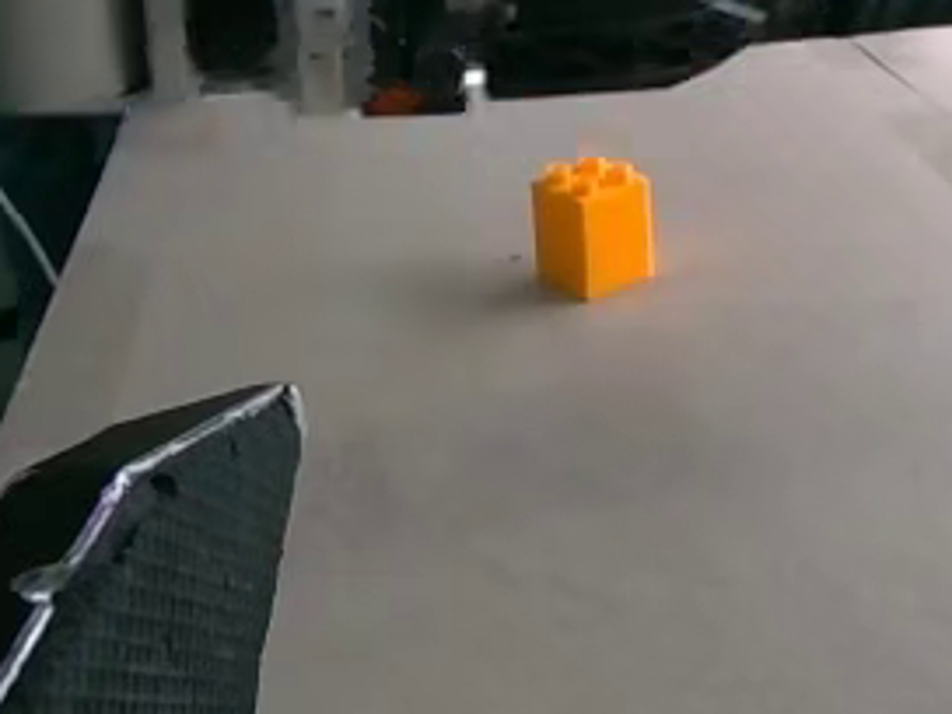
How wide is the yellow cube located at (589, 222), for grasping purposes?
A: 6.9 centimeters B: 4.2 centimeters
B
